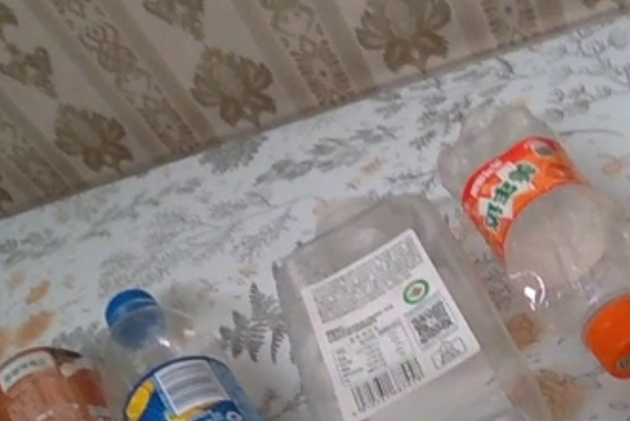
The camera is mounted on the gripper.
viewer distance to the white label at <389, 326> - 31 cm.
the white label at <389, 326> grasp width - 6 cm.
measured depth of the orange-label bottle at <533, 166> - 32 cm.
true distance the white label at <389, 326> to the orange-label bottle at <533, 166> - 9 cm.
